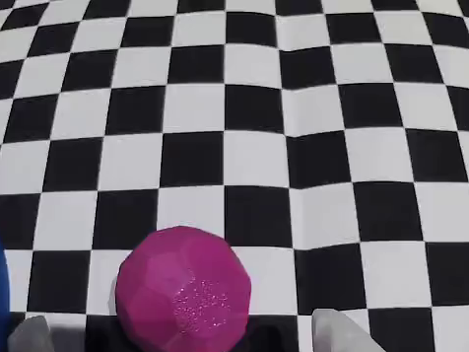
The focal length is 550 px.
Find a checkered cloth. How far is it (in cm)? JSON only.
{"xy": [385, 148], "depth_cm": 16.9}
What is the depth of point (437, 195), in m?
0.16
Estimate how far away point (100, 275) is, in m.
0.15
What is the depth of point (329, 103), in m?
0.18
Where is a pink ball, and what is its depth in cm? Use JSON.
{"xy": [184, 294], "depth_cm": 11.7}
